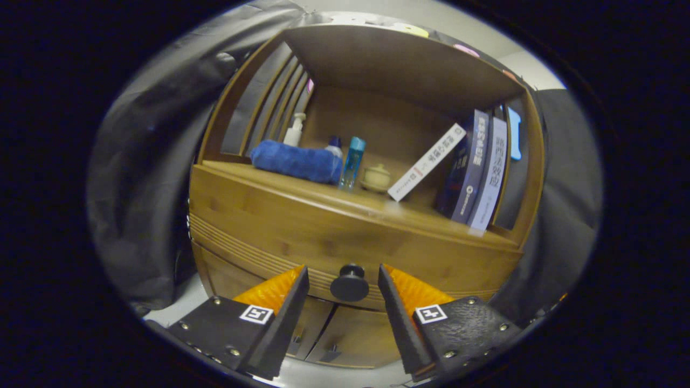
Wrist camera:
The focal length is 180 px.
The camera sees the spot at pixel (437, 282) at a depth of 18.4cm.
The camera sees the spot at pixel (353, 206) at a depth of 18.9cm.
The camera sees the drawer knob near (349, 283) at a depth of 13.5cm.
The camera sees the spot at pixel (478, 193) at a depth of 26.0cm.
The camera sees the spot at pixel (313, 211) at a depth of 17.6cm.
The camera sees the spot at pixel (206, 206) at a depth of 18.5cm.
